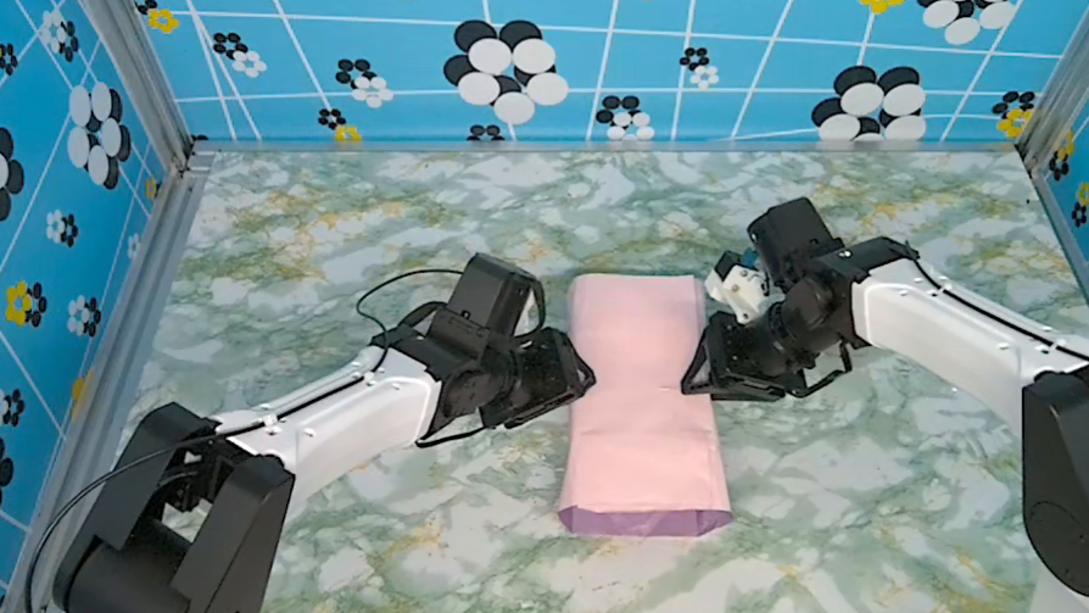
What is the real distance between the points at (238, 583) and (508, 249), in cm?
68.5
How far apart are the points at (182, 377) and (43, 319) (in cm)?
15.5
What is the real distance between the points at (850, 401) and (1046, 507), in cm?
46.3
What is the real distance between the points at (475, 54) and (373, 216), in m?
0.248
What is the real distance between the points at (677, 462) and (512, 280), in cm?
27.0
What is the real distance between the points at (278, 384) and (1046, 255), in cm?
93.7
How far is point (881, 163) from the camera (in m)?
1.213
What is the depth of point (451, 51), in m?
1.161
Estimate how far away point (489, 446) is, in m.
0.953
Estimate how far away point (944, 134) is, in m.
1.255
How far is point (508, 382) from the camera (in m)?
0.778
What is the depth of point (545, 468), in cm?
93.8
